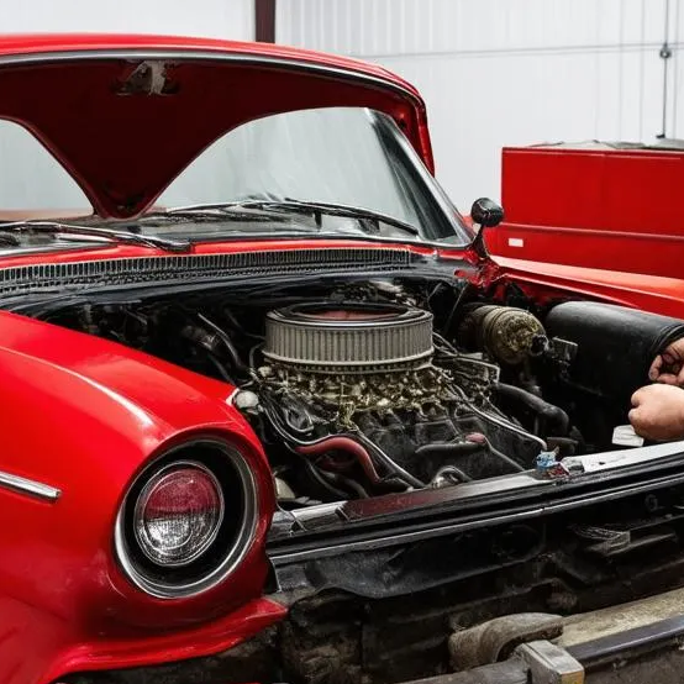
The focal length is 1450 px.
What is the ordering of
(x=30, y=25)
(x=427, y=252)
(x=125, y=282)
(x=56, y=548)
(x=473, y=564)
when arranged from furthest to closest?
(x=30, y=25) > (x=427, y=252) > (x=125, y=282) > (x=473, y=564) > (x=56, y=548)

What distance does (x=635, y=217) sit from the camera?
7.90 meters

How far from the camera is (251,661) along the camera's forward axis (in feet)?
7.52

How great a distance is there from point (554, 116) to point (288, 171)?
26.2 ft

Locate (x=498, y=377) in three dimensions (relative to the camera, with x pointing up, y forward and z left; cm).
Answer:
(-8, 325, -35)

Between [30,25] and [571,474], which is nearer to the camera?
[571,474]

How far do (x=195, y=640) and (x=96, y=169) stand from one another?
1852 mm

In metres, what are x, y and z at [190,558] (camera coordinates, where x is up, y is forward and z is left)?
(-0.33, 2.21, 0.23)

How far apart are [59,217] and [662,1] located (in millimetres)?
8010

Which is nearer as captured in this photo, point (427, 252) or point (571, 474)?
point (571, 474)

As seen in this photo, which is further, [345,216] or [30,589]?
[345,216]

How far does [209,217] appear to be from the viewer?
3.65m

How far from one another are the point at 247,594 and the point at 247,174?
191 cm

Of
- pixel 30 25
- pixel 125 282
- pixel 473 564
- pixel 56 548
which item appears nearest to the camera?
pixel 56 548

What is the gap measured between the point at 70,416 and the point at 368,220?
1.76m

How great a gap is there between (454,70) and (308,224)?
882 cm

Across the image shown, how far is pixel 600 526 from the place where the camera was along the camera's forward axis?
2755mm

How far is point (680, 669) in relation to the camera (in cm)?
237

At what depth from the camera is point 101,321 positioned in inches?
119

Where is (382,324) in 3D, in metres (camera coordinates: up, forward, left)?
(0.04, 2.94, -0.08)

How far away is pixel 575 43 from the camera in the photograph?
11312 millimetres

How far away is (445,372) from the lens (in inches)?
122

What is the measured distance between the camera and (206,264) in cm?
327
